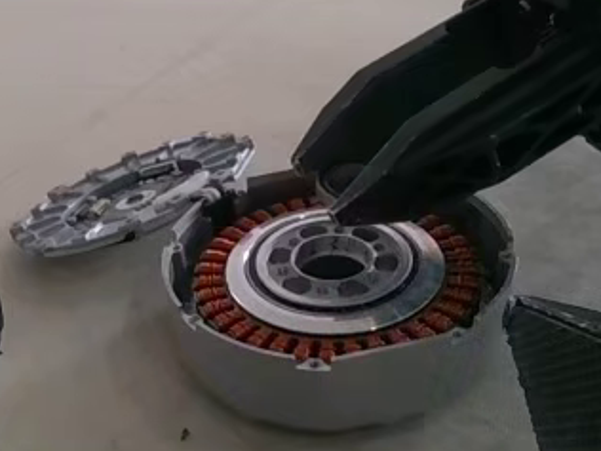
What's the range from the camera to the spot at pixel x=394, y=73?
21.0 centimeters
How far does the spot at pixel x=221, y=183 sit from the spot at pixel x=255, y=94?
13.8 centimeters
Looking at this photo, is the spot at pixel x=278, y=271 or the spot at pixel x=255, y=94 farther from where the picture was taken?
the spot at pixel x=255, y=94
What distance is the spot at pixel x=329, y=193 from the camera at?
20.4 centimeters
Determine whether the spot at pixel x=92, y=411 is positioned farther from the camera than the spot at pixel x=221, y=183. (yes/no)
no
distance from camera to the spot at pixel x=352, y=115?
21.0 centimeters
